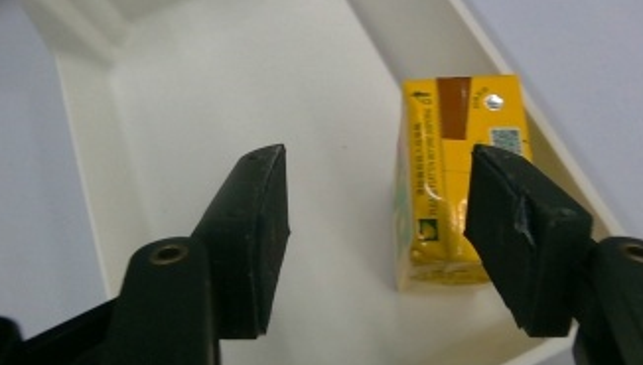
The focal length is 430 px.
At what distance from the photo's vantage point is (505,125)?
0.439 ft

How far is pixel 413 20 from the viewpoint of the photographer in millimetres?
229

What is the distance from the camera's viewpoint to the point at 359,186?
244 millimetres

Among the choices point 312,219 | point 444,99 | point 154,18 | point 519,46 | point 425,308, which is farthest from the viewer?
point 154,18

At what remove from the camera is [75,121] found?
0.826 ft

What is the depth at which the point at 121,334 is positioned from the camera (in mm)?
57

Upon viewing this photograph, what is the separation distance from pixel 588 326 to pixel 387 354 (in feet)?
0.517

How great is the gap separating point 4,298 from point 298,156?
179 mm

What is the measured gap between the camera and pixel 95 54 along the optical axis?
0.283 m

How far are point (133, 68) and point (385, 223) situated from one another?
197 millimetres

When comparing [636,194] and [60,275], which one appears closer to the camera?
[636,194]

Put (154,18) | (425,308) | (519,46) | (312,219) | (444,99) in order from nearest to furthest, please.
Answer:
(444,99)
(425,308)
(312,219)
(519,46)
(154,18)

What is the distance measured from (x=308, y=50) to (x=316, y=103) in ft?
0.134

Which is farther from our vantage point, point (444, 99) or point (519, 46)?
point (519, 46)

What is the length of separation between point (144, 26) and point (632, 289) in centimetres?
32.1

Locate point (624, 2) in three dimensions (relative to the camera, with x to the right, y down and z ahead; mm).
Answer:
(205, -122, 269)

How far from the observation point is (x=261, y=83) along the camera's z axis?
276mm

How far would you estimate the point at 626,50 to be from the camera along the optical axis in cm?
25.6

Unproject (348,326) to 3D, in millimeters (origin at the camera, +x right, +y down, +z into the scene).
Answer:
(14, 73, 219)

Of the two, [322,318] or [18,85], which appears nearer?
[322,318]

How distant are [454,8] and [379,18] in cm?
9.5

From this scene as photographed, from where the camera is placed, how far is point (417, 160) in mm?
134

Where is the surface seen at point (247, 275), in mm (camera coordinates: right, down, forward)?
(-12, 15, 73)
